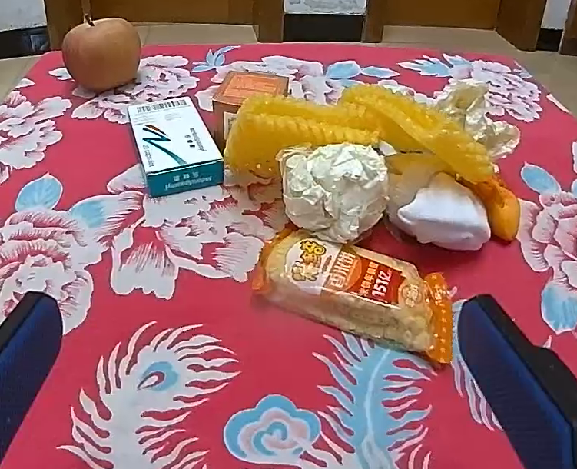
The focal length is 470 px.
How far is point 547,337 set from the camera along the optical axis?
22.1 centimetres

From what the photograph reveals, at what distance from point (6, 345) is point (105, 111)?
0.31 m

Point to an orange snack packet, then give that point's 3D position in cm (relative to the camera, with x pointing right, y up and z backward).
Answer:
[350,294], at (2.8, -2.8, -21.4)

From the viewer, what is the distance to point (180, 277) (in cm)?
24.1

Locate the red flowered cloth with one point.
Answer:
(193, 421)

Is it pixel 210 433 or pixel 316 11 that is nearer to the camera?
pixel 210 433

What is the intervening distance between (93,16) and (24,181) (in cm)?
205.5

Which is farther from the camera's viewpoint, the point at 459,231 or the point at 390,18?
the point at 390,18

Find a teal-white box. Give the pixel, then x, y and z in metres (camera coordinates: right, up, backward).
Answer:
(177, 148), at (-0.070, 0.054, -0.291)

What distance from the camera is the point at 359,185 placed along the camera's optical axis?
0.22 m

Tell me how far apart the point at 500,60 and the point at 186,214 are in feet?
1.41

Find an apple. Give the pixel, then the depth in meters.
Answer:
(101, 52), 0.344 meters

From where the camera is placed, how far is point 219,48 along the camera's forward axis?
18.11 inches

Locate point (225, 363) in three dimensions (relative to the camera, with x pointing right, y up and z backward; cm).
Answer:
(-2.8, -5.9, -20.7)

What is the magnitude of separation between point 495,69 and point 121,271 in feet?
1.47

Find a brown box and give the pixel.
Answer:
(247, 84)

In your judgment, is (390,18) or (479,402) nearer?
(479,402)

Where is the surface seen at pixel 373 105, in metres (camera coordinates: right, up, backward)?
(0.045, 0.066, -0.238)

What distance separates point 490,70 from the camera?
47.0cm

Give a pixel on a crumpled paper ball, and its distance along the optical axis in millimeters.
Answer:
(335,191), 222 millimeters

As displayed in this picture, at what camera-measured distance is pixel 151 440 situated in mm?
176

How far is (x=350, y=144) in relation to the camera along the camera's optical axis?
0.750 feet

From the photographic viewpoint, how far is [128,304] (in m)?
0.23
